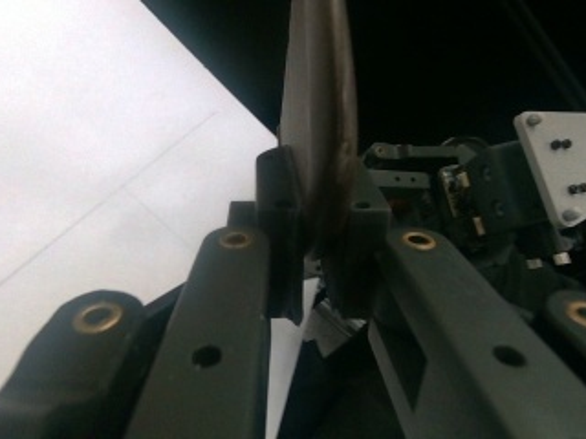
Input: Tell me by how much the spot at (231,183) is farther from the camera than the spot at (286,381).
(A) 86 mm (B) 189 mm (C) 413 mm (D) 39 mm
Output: A
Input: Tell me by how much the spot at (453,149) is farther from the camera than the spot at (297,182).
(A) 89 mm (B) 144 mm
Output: B
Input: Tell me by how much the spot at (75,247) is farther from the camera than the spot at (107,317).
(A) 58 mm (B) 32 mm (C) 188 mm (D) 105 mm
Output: C
